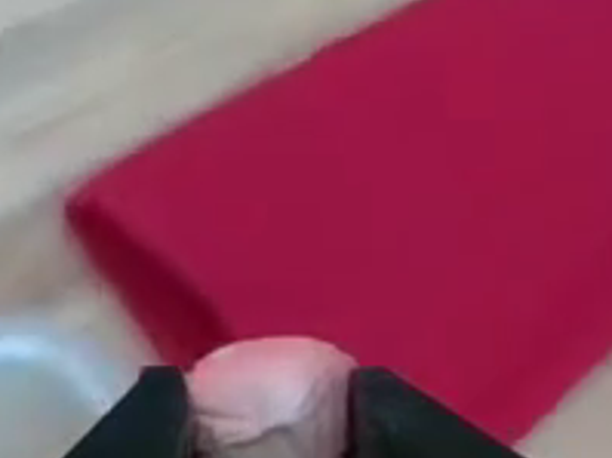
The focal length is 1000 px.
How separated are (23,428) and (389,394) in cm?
12.3

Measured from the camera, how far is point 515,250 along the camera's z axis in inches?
11.13

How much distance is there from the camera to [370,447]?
0.308 feet

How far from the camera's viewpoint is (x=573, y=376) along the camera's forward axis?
26.6 centimetres

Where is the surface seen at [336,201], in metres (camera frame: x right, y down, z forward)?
(0.007, -0.007, 0.274)

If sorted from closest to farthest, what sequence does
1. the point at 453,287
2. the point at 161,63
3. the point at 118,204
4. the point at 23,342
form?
1. the point at 23,342
2. the point at 118,204
3. the point at 453,287
4. the point at 161,63

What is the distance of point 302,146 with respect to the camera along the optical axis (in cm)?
28.0

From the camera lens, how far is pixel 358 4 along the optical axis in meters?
0.326

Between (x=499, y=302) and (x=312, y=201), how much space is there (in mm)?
56

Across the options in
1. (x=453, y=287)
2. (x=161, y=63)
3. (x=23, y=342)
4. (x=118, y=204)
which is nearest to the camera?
(x=23, y=342)

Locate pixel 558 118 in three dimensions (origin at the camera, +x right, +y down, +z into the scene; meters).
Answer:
(0.074, -0.033, 0.313)

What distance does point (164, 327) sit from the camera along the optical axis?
0.252 meters

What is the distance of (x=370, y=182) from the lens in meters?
0.280

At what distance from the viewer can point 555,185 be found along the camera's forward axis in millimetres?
298

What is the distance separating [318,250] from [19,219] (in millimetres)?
80

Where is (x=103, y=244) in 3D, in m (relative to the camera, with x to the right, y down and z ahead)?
(-0.054, 0.004, 0.258)

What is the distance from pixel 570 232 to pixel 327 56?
85mm

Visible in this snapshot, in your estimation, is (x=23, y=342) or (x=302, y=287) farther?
(x=302, y=287)

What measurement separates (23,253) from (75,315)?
22 millimetres

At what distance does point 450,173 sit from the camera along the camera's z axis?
0.952 ft

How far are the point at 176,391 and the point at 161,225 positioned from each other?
0.156 meters
